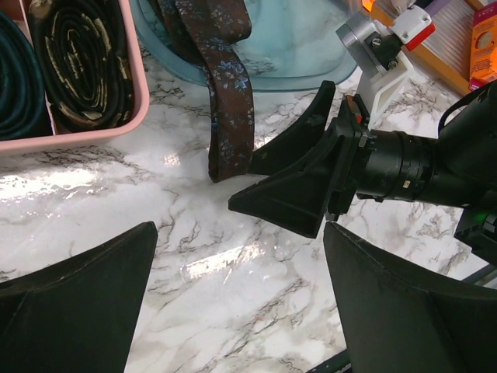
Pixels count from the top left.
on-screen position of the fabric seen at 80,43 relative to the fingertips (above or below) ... above
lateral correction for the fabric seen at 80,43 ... left
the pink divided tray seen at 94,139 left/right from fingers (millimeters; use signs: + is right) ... -100
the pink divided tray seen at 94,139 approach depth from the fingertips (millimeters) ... 77
